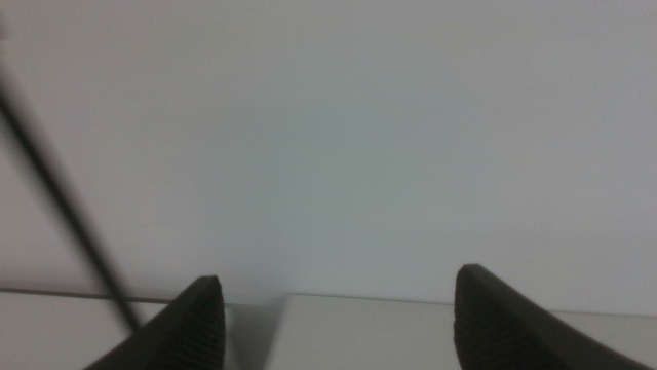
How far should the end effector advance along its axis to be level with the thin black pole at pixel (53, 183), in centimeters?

Around 29.2 cm forward.

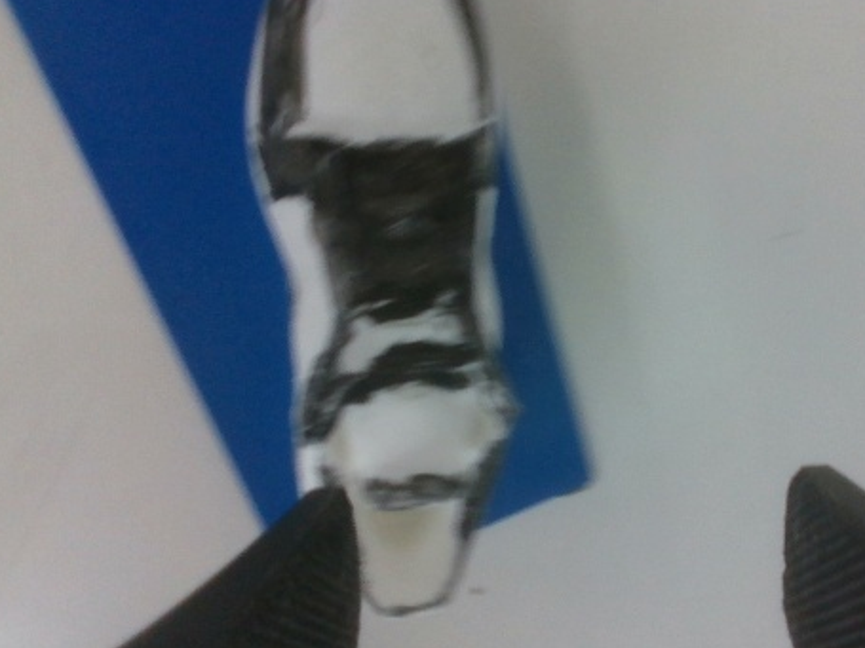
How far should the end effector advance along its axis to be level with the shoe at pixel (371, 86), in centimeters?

Around 7.9 cm forward.

